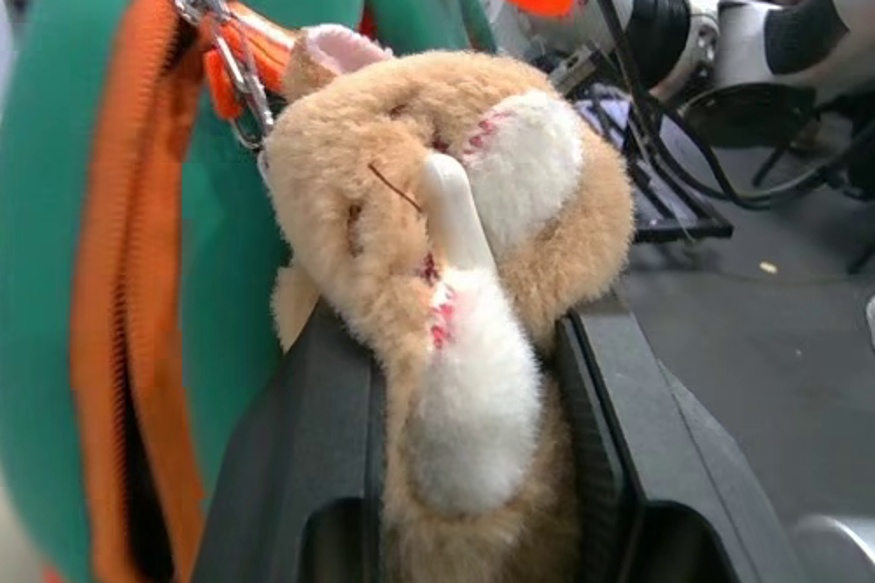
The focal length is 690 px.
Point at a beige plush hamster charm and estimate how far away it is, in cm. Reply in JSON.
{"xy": [454, 207], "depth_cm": 7.4}
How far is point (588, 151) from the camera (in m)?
0.08
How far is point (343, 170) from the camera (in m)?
0.08
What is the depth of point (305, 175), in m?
0.08
